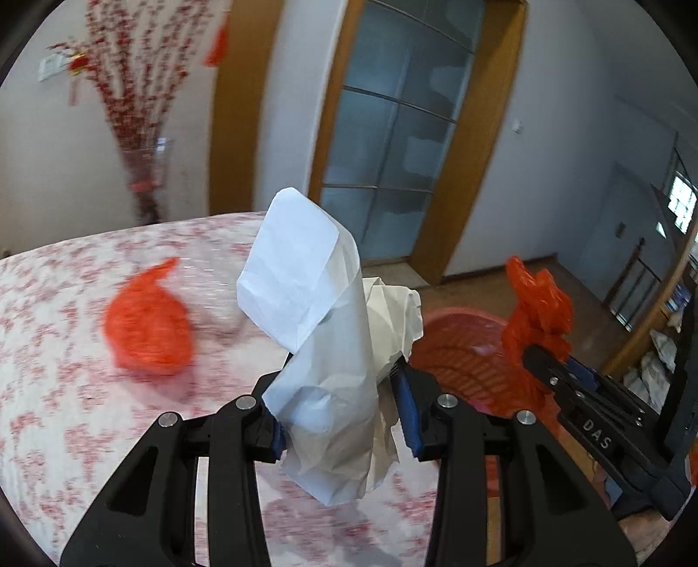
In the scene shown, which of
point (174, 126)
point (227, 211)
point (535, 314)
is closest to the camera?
point (535, 314)

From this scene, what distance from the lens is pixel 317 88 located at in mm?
710

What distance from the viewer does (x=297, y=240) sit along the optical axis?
9.2 cm

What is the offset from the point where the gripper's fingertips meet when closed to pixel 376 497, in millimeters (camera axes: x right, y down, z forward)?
(23, 134, 31)

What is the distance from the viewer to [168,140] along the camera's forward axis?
0.412 meters

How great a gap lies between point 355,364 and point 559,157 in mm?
2675

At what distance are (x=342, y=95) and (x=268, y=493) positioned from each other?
1345 millimetres

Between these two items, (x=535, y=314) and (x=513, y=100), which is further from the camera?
(x=513, y=100)

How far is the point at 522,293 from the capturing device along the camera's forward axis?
0.462 feet

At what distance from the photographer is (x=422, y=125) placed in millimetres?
1294

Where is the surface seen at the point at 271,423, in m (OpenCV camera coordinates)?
(-0.024, 0.043, 0.072)

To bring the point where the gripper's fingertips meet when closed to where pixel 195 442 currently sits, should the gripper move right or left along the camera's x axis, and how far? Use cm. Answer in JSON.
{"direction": "left", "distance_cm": 4.5}

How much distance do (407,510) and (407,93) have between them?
1.546 meters

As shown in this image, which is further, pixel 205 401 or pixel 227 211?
pixel 227 211

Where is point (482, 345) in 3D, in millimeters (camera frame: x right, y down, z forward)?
(228, 105, 409)

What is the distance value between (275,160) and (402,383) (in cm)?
90.1

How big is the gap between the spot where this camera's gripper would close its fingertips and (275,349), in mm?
155

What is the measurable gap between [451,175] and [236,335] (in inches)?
62.95

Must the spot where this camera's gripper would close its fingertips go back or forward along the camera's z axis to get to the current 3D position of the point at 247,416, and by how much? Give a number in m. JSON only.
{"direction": "back", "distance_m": 0.061}

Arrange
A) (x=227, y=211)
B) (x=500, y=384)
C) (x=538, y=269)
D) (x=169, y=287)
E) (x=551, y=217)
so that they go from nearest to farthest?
1. (x=169, y=287)
2. (x=500, y=384)
3. (x=227, y=211)
4. (x=551, y=217)
5. (x=538, y=269)

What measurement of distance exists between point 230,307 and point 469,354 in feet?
1.270

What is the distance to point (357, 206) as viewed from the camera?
1.474 meters

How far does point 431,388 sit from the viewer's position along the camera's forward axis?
0.085 meters

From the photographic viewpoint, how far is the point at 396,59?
0.967 meters

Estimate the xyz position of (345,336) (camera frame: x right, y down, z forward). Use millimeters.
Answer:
(-1, 15, 77)

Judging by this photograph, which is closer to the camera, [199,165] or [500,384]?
[500,384]

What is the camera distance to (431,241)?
68.04 inches
